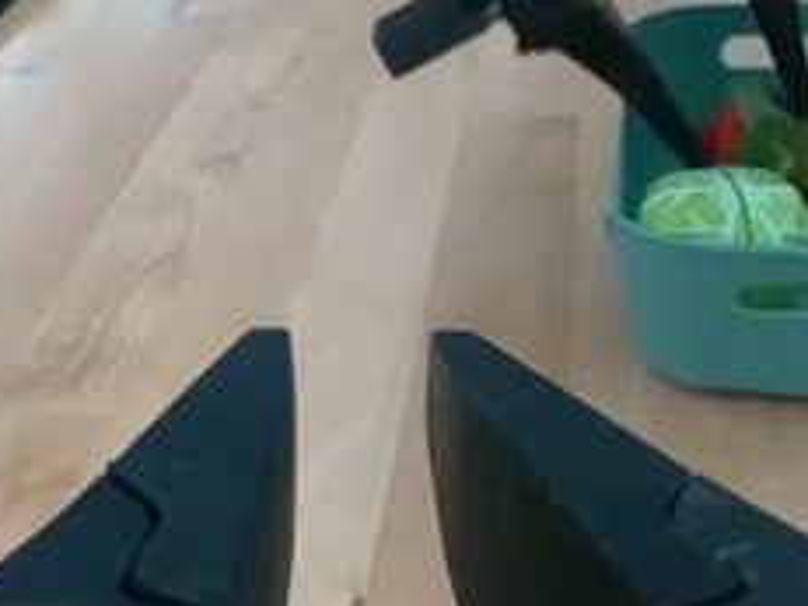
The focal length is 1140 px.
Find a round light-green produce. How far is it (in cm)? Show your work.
Pixel: (711, 204)
Edges: (641, 206), (806, 206)
Size in pixels = 806 - 641 = 165 px
Physical size ≈ 4.8 cm
Distance from the camera = focal length * physical size / size in pixels = 1140 * 4.8 / 165 = 33.2 cm
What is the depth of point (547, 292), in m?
0.383
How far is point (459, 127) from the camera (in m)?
0.492
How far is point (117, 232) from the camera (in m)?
0.463
